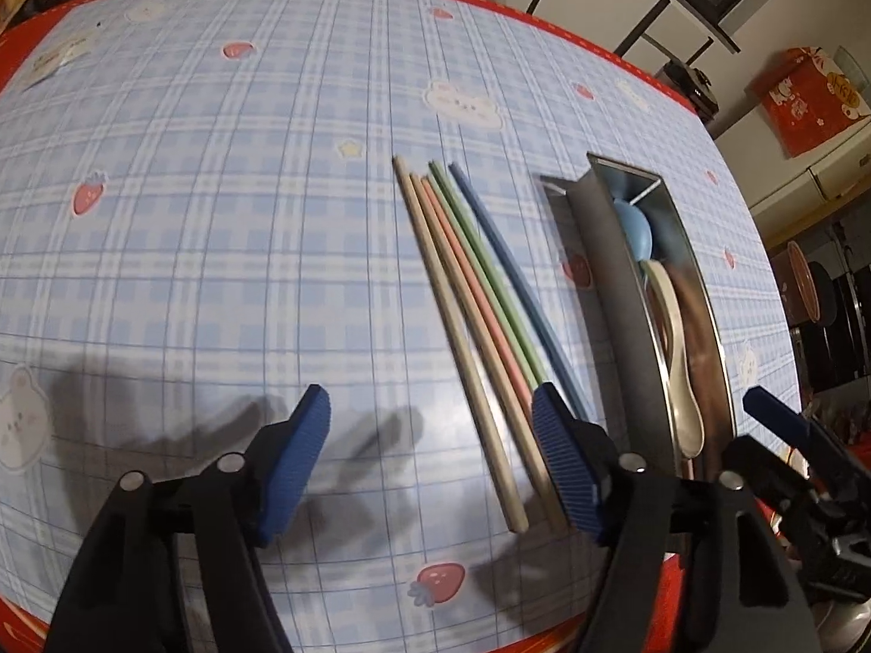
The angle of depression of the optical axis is 65 degrees.
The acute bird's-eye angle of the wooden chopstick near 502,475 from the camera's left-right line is 71 degrees.
